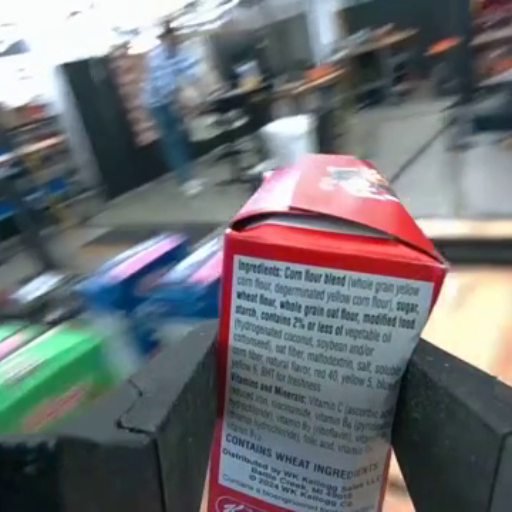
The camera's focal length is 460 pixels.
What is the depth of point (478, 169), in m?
3.595
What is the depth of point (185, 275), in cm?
25.4
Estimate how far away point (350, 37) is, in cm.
541.0
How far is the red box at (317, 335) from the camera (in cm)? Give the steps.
Real size ≈ 3.7 cm
Opposite edges: (220, 329), (414, 342)
Apparent size = √((414 - 220)² + (342 - 329)²) = 194 px
Depth = focal length × real size / apparent size = 460 × 3.7 / 194 = 8.8 cm
